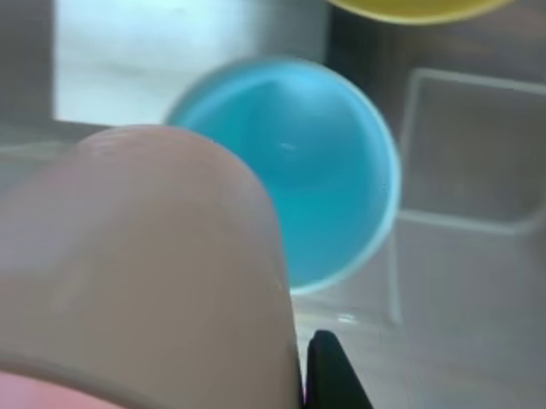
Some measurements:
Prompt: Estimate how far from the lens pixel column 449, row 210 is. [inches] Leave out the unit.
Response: 10.4

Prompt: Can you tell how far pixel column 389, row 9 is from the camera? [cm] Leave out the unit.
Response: 18.1

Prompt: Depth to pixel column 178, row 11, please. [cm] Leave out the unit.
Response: 24.3

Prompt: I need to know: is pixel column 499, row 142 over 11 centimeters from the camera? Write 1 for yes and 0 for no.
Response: 1

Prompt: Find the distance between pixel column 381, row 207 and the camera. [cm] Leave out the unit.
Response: 17.0

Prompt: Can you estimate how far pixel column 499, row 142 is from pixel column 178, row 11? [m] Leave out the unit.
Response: 0.158

